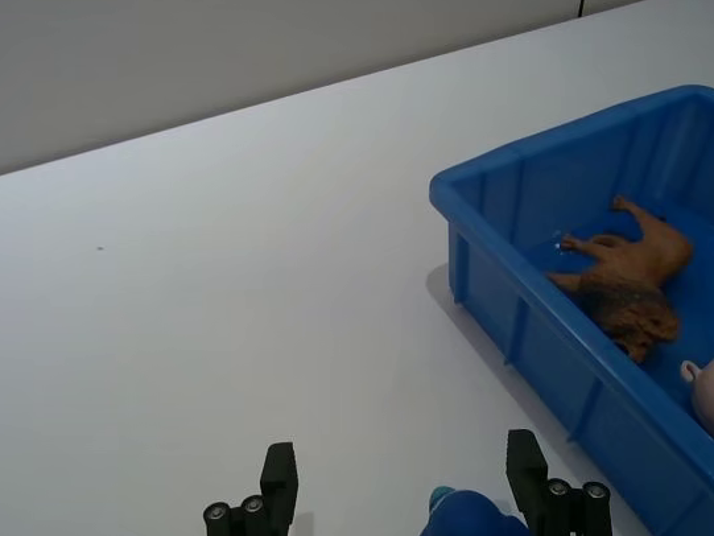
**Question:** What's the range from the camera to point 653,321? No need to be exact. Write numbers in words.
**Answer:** Twenty-two centimetres

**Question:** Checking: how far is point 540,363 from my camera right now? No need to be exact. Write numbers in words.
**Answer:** Twenty-two centimetres

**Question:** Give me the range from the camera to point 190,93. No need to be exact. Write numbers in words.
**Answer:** Forty-three centimetres

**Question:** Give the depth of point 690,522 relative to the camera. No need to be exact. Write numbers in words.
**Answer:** Sixteen centimetres

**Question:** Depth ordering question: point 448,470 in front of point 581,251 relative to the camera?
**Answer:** Yes

